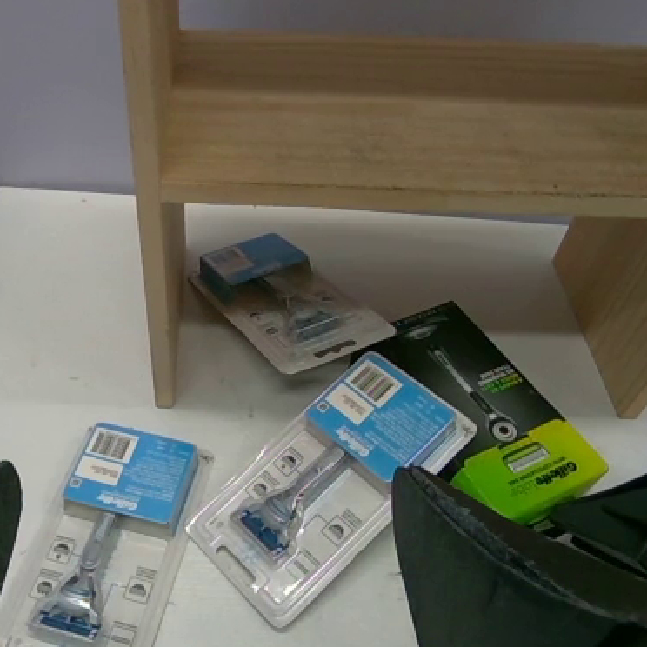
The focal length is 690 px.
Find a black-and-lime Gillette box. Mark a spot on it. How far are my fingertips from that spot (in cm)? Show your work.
Where the fingertips would meet: pixel (208, 476), depth ≈ 14.9 cm
Black-and-lime Gillette box: pixel (526, 463), depth ≈ 47.2 cm
Forward = object depth - fingertip depth = 47.2 - 14.9 = 32.3 cm
Right of the fingertips ≈ 20.9 cm
Down from the fingertips ≈ 2.8 cm
Distance = √(forward² + right² + down²) = √(32.3² + 20.9² + 2.8²) = 38.6 cm
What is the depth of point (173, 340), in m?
0.533
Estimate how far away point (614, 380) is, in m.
0.573
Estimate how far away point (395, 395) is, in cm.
48.2
